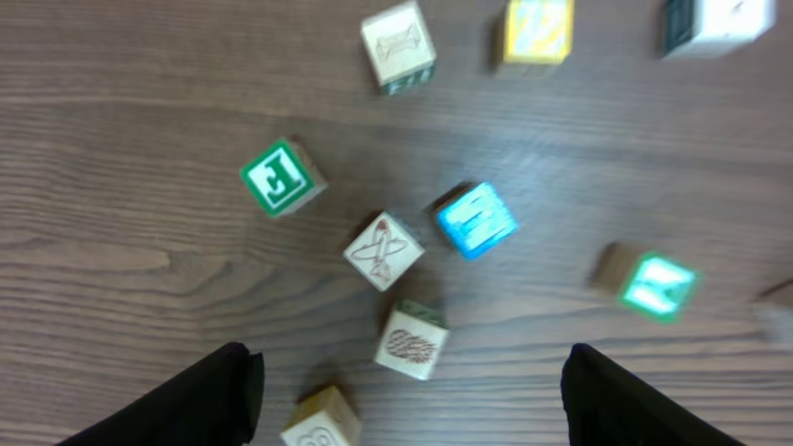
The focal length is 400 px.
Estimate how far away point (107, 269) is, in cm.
24.7
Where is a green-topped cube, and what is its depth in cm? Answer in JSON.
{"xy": [653, 284], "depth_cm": 20.1}
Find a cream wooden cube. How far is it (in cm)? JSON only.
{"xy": [324, 425], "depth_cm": 21.8}
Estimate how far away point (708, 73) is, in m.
0.221
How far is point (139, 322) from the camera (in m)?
0.249
